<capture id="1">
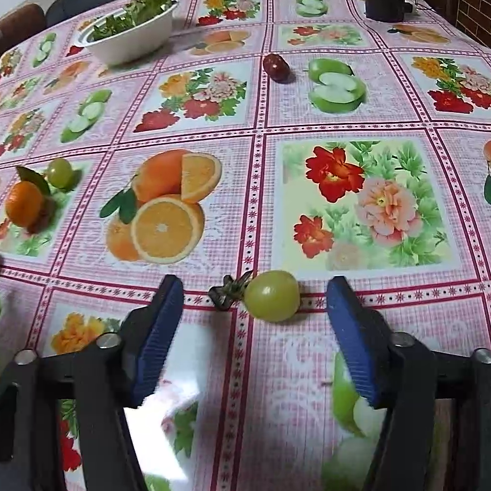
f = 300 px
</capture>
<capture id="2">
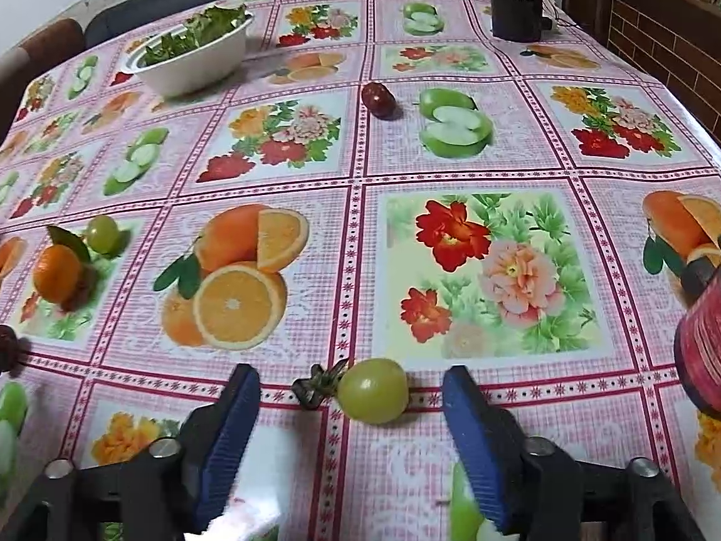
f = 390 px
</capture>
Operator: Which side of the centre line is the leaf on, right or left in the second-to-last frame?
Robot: left
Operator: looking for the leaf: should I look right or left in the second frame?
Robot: left
